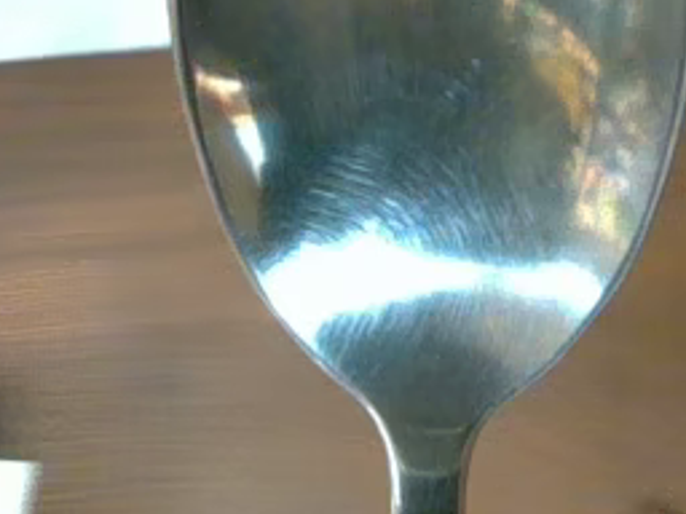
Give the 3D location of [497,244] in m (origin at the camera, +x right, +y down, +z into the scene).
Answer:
(0.015, -0.001, 0.083)

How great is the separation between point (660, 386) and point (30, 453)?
0.271 metres

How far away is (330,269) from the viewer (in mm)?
84

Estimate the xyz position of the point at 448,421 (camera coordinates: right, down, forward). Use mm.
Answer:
(10, 16, 82)

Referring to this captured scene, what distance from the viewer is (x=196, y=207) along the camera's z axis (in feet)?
1.358

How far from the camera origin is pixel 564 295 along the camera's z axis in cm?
8.3

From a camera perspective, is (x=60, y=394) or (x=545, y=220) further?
(x=60, y=394)

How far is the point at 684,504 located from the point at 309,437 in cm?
15.9

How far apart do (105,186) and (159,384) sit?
0.332ft

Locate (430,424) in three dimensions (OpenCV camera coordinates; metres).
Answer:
(0.008, 0.016, 0.082)

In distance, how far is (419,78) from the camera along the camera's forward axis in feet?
0.269

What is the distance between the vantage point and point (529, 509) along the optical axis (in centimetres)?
35.0

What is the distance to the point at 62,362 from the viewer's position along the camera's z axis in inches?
15.51

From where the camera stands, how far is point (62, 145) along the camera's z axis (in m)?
0.433

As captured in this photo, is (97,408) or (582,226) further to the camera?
(97,408)

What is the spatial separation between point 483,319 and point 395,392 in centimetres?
1.1

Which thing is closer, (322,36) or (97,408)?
(322,36)

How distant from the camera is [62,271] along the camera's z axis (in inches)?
16.11

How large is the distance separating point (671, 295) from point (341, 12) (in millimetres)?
331

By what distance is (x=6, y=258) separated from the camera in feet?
1.361

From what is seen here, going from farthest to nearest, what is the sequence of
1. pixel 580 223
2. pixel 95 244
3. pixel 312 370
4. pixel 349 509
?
pixel 95 244, pixel 312 370, pixel 349 509, pixel 580 223

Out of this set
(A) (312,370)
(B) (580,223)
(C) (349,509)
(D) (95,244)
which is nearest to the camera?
(B) (580,223)

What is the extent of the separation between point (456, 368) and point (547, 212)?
0.017m
